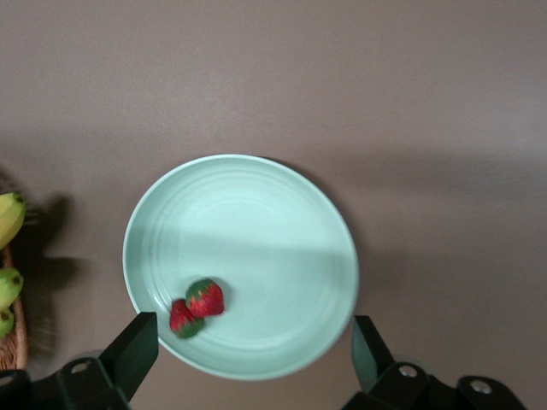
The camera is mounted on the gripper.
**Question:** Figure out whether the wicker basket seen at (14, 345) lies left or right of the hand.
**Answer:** left

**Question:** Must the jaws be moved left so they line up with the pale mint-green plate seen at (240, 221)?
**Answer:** Yes

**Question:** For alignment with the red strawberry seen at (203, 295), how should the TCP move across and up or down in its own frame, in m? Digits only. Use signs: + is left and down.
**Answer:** +0.051, +0.021

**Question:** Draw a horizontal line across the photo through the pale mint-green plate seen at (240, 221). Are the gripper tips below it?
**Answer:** Yes

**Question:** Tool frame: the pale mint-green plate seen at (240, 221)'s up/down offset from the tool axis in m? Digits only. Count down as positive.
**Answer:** -0.040

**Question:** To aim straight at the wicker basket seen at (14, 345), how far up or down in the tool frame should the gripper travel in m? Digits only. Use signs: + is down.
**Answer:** +0.088

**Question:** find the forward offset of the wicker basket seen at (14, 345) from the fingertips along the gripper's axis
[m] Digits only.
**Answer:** 0.156

